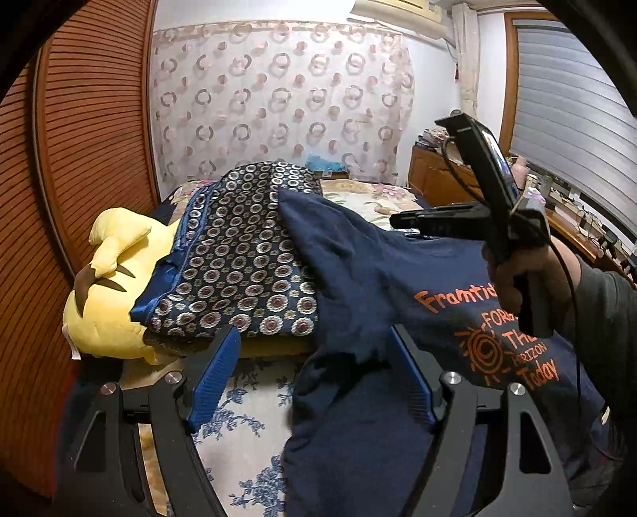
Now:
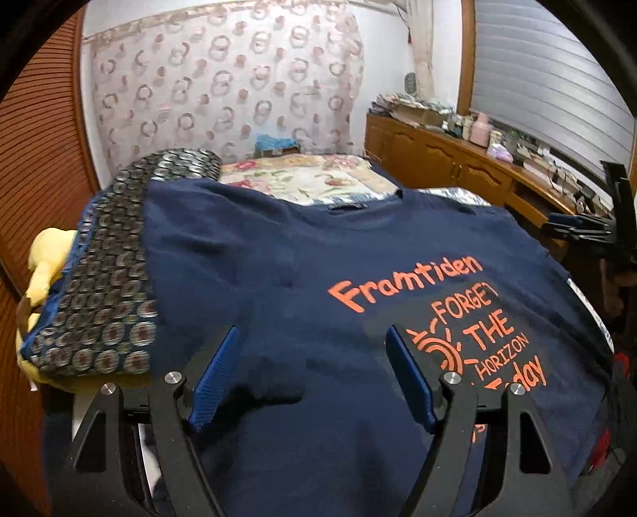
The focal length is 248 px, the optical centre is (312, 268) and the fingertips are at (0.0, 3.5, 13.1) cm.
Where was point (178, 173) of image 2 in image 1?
[292, 185]
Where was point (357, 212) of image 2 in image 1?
[426, 241]
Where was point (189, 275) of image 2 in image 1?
[332, 268]
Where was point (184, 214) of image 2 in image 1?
[320, 221]
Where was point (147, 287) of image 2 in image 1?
[298, 272]
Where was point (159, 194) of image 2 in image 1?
[296, 201]
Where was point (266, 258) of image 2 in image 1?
[367, 265]
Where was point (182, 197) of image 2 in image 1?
[316, 208]
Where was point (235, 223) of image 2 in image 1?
[348, 235]
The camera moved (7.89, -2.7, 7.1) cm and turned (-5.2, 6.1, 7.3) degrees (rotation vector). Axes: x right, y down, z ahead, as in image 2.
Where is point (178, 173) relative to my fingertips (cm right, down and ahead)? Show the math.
Match in image 1: (292, 185)
Lens distortion: too large to triangulate
Estimated depth ≈ 24.5 cm
Right of the camera ≈ -15.8 cm
Down from the camera ≈ -11.2 cm
From the fingertips = (right, down, depth) - fingertips = (-15.8, -11.2, 24.5) - (0.0, 3.5, 13.1) = (-15.8, -14.7, 11.4) cm
Would the fingertips close on that exact spot? no
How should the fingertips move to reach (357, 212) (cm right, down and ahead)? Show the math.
Match in image 1: (426, 241)
Lens distortion: too large to triangulate
Estimated depth ≈ 32.4 cm
Right of the camera ≈ 6.1 cm
Down from the camera ≈ -7.7 cm
From the fingertips = (right, down, depth) - fingertips = (6.1, -7.7, 32.4) - (0.0, 3.5, 13.1) = (6.1, -11.2, 19.3) cm
Would the fingertips close on that exact spot? no
